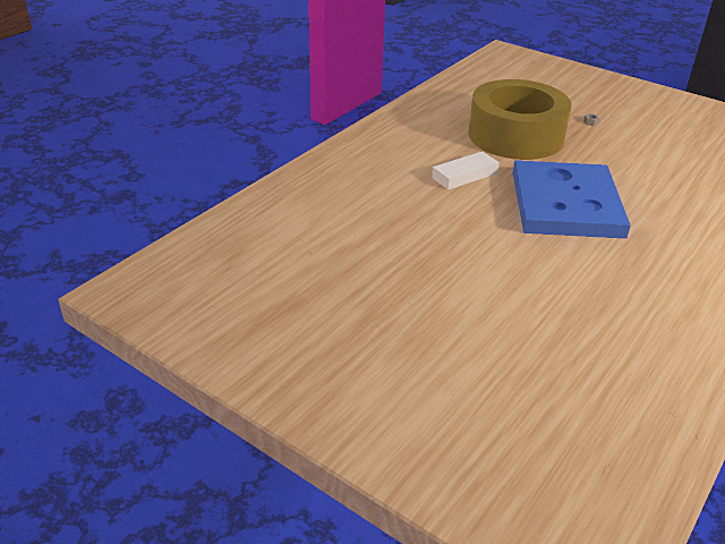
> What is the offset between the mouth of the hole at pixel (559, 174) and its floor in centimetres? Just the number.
0.5
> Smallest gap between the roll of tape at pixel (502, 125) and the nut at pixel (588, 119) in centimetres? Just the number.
4.2
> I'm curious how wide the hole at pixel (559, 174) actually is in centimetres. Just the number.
2.7
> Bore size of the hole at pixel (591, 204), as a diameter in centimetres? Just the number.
2.1
